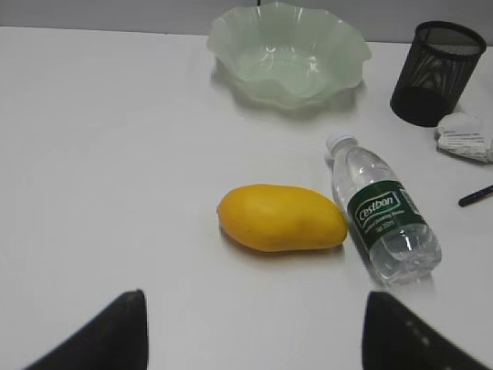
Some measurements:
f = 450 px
If the image were wrongly displayed as its mirror image, which way would one look from the mango to find the bottle seen at (401,242), left or right?
Answer:
Left
Packing a shelf left to right in the order shown in the photo, does the mango go in after or before the bottle seen at (401,242)?
Answer:
Before
